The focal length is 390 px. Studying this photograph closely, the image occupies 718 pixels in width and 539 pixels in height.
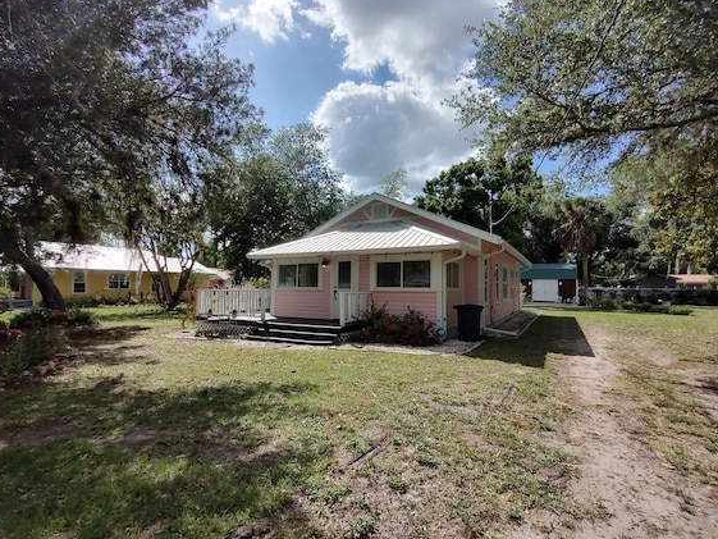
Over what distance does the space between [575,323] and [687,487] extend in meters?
15.2

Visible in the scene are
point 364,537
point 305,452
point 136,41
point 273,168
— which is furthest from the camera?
point 273,168

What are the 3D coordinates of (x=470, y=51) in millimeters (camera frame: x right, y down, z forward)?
(2133, -4166, 7498)

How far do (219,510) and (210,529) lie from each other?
0.71ft

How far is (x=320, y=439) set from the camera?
4.04m

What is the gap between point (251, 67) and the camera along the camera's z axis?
25.7 feet

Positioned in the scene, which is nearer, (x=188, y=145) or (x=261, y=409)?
(x=261, y=409)

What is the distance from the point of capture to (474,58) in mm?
7348

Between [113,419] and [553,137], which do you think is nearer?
[113,419]

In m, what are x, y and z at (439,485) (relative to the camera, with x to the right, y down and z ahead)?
(0.66, 1.77, 3.17)

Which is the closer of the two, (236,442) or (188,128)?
(236,442)

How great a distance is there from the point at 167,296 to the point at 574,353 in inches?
926

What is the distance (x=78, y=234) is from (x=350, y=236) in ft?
24.8

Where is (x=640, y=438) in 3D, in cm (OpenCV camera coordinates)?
(313, 188, 431)

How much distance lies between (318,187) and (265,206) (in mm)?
3968

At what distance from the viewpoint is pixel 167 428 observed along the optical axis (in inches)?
174

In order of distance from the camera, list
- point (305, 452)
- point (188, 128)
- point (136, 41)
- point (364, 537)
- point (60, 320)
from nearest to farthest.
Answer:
point (364, 537) → point (305, 452) → point (136, 41) → point (188, 128) → point (60, 320)

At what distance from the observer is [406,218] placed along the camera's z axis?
13576mm

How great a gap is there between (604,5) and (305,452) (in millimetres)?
6998

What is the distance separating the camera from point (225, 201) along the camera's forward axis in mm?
9191

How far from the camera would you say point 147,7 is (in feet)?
18.5

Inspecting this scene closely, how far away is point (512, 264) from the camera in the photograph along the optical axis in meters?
19.4

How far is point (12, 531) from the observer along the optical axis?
2.50 metres
